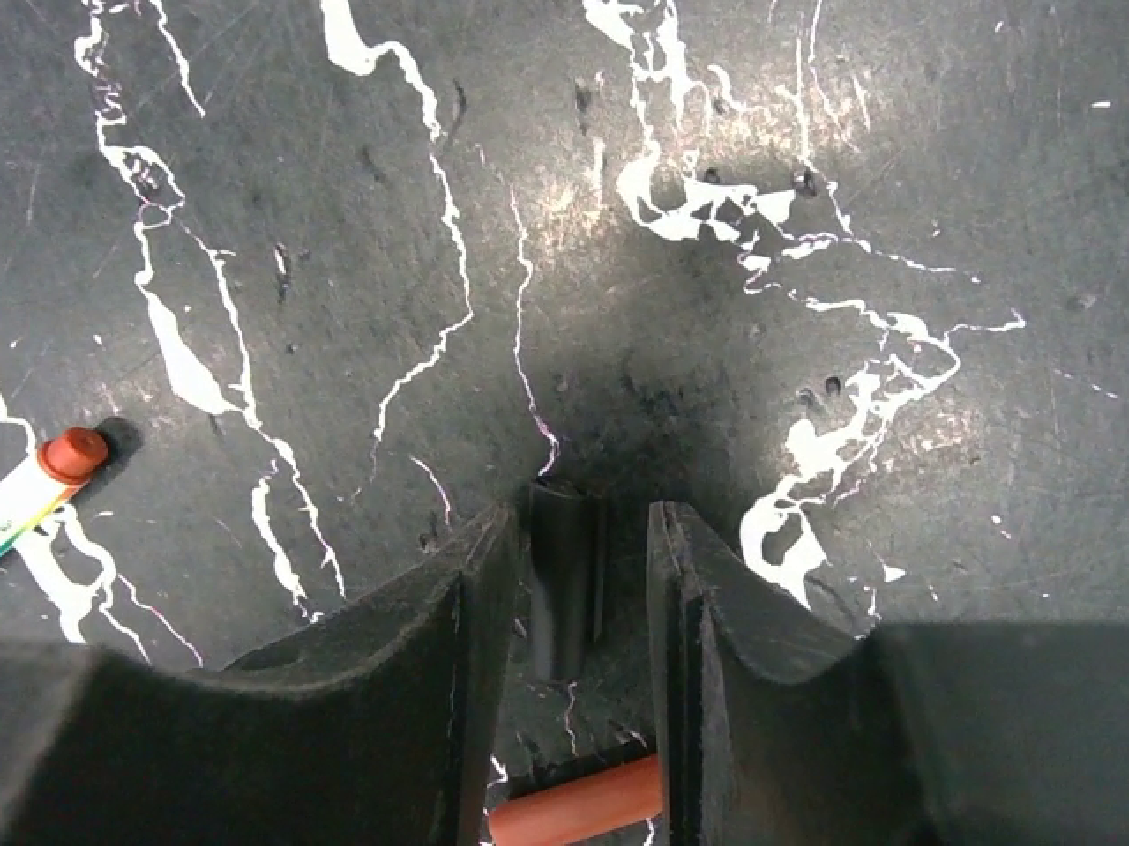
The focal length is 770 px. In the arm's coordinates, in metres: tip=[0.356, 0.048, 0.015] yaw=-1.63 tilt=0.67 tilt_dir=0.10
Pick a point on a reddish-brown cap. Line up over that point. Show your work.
Reddish-brown cap: at (74, 453)
Where the gripper would land: (582, 515)
Gap right in the picture ≈ -0.100 m
Gap up in the picture ≈ 0.012 m
Picture right, in the arm's axes = (cos(yaw), sin(yaw)) = (cos(-1.63), sin(-1.63)) = (-0.059, -0.998)
Picture up, in the arm's axes = (-sin(yaw), cos(yaw)) = (0.998, -0.059)
Move = gap right * picture right + gap up * picture up = -0.100 * (-0.059, -0.998) + 0.012 * (0.998, -0.059) = (0.018, 0.099) m
Goal = tip + move = (0.356, 0.048) + (0.018, 0.099) = (0.374, 0.147) m
Distance to move = sqrt(0.018^2 + 0.099^2) = 0.101 m
Lined up before the move (within 0.02 m)? 0.101 >= 0.02, so no
